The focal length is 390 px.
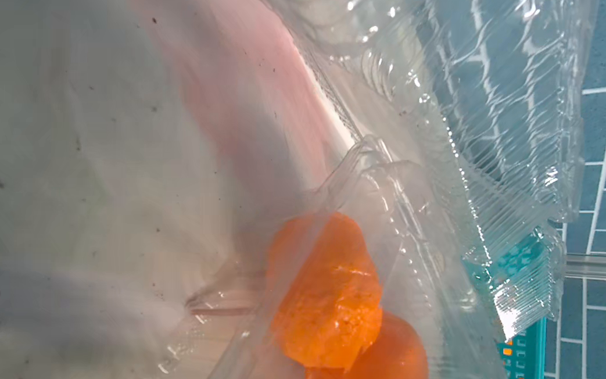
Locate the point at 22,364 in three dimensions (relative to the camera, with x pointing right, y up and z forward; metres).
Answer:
(-0.069, -0.041, 0.104)

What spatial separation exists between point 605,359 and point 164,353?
768 mm

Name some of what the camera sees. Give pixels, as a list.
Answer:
- clear plastic clamshell box (449,319)

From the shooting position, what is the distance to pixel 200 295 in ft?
0.49

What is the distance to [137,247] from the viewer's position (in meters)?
0.13

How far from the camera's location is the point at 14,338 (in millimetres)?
103

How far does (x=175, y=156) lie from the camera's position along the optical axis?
143 millimetres

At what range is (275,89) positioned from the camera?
0.19 metres

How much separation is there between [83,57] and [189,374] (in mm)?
100

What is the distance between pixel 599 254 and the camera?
0.65 m

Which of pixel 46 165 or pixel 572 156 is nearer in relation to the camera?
pixel 46 165

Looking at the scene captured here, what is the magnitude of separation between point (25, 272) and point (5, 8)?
5.9cm

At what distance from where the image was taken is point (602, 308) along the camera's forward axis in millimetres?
631

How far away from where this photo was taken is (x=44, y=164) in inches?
4.40

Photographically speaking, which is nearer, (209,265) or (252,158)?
(209,265)

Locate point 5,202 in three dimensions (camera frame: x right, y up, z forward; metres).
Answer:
(-0.070, -0.004, 0.104)

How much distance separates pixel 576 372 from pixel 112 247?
2.550ft
